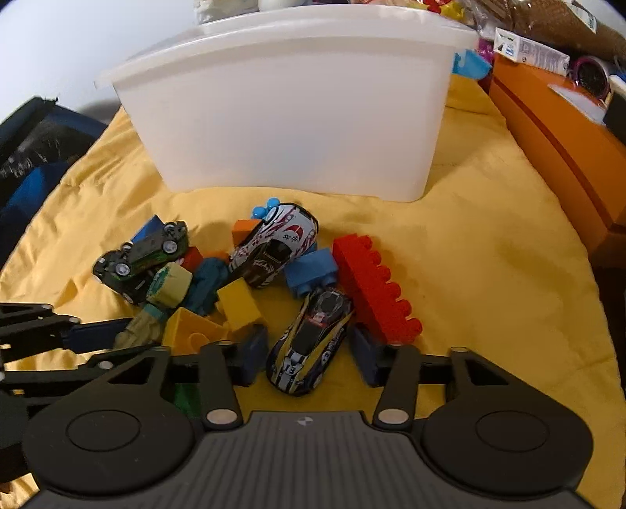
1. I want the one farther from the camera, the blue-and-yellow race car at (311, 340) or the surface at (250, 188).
The surface at (250, 188)
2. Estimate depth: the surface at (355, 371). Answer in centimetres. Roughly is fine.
15 cm
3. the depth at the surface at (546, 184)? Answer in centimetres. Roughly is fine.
22 cm
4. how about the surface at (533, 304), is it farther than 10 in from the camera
No
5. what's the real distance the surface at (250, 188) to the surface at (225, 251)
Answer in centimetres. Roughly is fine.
6 cm
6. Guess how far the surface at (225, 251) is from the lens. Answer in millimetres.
200 mm
